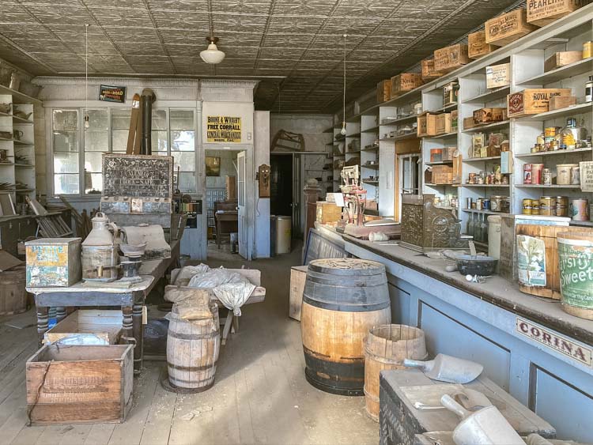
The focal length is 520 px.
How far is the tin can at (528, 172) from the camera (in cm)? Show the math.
Opposite edges: (528, 163), (528, 184)
Actual size ~ 20.6 cm
Size in the image = 184 - 163 = 21 px
Depth = focal length * actual size / size in the image = 520 * 20.6 / 21 = 510.1 cm
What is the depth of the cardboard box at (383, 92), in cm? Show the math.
Opposite edges: (384, 79), (384, 102)
Actual size ~ 36.2 cm
Size in the image = 102 - 79 = 23 px
Depth = focal length * actual size / size in the image = 520 * 36.2 / 23 = 818.4 cm
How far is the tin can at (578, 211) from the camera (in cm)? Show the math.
Opposite edges: (579, 198), (579, 221)
Actual size ~ 19.7 cm
Size in the image = 221 - 198 = 23 px
Depth = focal length * actual size / size in the image = 520 * 19.7 / 23 = 445.4 cm
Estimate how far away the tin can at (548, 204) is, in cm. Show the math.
Opposite edges: (547, 196), (547, 215)
Actual size ~ 18.0 cm
Size in the image = 215 - 196 = 19 px
Depth = focal length * actual size / size in the image = 520 * 18.0 / 19 = 492.6 cm
